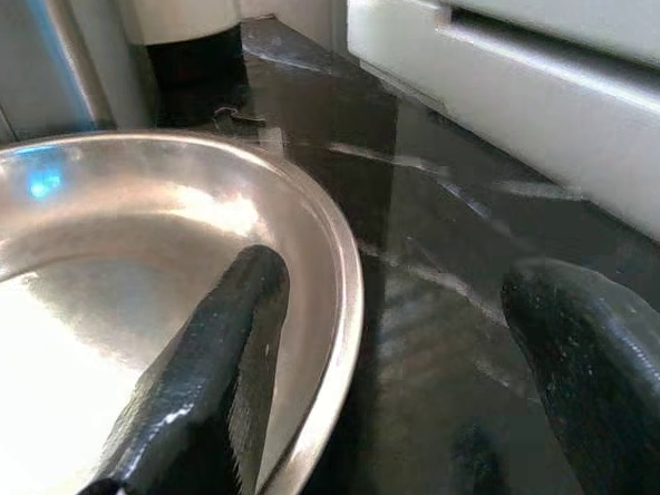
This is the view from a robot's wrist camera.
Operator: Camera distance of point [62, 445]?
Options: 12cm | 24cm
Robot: 12cm
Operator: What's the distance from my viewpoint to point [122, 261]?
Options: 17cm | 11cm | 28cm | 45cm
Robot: 17cm
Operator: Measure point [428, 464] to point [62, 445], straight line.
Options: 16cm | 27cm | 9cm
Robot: 9cm
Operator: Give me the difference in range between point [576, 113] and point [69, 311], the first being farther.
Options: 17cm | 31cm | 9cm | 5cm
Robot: 9cm
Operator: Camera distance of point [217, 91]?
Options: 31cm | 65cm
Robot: 31cm
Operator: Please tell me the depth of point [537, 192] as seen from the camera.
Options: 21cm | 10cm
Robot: 21cm
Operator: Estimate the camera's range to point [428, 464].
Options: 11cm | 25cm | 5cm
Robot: 11cm
